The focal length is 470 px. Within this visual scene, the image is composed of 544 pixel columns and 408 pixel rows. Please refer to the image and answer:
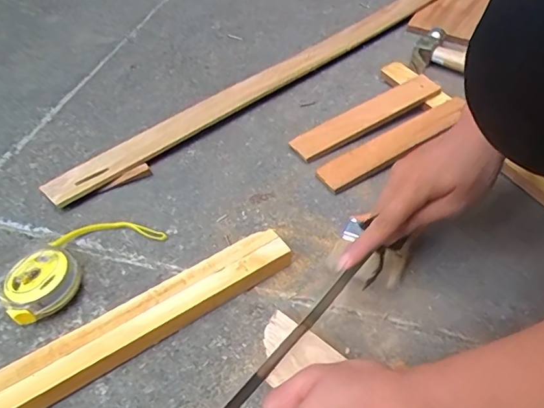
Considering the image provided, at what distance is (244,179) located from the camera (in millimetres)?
555

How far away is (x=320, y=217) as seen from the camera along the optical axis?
1.653ft

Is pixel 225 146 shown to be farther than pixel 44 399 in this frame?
Yes

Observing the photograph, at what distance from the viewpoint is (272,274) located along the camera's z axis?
45.5cm

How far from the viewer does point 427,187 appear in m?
0.381

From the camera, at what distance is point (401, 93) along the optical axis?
612 millimetres

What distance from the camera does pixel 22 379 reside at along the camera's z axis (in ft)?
1.268

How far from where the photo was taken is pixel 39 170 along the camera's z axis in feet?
1.992

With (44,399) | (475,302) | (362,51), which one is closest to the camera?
(44,399)

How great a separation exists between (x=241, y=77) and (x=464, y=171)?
0.410 meters

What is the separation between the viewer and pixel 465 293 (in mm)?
430

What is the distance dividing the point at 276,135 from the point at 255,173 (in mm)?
73

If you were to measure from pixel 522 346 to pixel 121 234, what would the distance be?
40.8cm

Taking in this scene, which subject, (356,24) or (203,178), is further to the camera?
(356,24)

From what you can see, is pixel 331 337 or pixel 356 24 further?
pixel 356 24

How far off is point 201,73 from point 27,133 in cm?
25.8

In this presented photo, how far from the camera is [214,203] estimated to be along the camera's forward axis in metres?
0.532

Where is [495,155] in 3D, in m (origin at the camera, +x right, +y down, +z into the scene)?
(0.194, -0.043, 0.397)

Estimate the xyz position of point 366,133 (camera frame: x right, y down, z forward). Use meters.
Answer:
(0.119, -0.089, 0.579)

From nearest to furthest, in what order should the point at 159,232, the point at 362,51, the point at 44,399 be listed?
the point at 44,399
the point at 159,232
the point at 362,51

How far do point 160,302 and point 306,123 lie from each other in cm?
31.2

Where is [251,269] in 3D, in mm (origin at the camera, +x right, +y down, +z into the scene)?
(-19, 61, 438)
